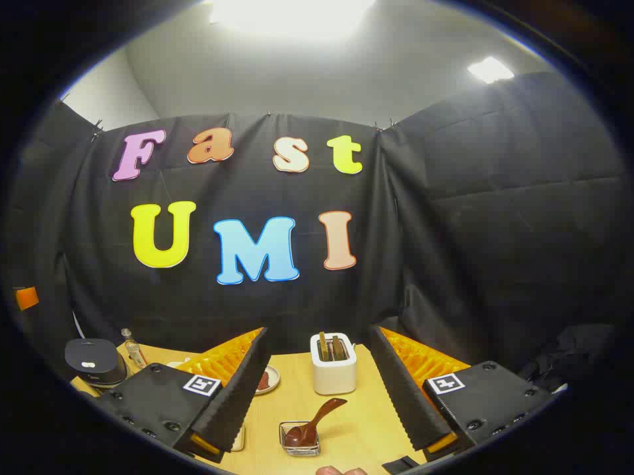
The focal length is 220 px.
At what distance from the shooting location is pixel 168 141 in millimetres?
814

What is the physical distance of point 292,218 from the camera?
999 millimetres

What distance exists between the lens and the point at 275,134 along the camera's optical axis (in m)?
1.037

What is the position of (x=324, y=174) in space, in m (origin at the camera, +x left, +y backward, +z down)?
(-0.040, -1.091, -0.380)

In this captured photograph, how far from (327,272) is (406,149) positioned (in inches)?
35.89

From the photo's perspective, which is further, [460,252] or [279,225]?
[279,225]

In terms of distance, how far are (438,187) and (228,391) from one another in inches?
42.17

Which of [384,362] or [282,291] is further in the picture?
[282,291]

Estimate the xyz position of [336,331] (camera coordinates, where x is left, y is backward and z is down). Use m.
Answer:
(-0.100, -1.000, 0.550)

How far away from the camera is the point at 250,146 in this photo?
3.217 feet

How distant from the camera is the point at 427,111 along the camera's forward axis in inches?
34.37

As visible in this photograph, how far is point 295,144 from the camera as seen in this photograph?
106.5 cm

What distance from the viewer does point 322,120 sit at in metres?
1.146

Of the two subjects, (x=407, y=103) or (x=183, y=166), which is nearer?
(x=183, y=166)

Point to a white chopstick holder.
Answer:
[333,366]

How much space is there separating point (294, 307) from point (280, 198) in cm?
58.9

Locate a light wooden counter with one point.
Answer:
[352,422]

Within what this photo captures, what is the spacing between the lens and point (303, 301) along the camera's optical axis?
3.142ft

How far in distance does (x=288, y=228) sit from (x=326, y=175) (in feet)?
1.297
